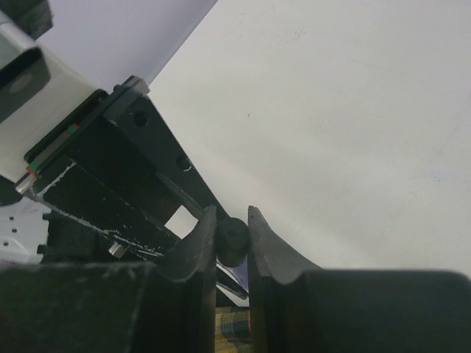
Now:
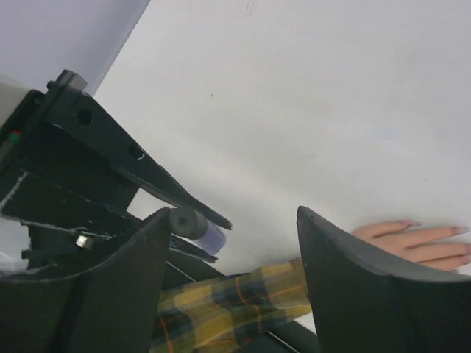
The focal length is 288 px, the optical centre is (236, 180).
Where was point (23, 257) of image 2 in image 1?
[39, 251]
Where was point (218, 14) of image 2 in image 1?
[266, 37]
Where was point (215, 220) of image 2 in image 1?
moved
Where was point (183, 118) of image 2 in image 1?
[217, 134]
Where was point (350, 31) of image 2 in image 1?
[402, 64]
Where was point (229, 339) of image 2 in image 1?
out of view
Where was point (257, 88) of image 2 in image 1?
[296, 113]
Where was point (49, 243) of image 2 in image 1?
[65, 242]
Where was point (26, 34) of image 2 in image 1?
[83, 42]
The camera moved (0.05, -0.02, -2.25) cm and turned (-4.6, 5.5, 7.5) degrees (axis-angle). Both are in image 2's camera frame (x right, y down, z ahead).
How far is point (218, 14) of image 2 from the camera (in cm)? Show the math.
Match in image 1: (266, 37)
Lens distortion: small
Corrected for the turn = (266, 37) rotated by (4.6, -5.5, -7.5) degrees = (218, 6)
Disparity in y = 6 - 14 = -8 px, too small to triangulate
Estimated depth ≈ 60.1 cm
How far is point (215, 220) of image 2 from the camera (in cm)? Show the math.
Match in image 1: it moved, so can't triangulate
Estimated depth ≈ 19.8 cm
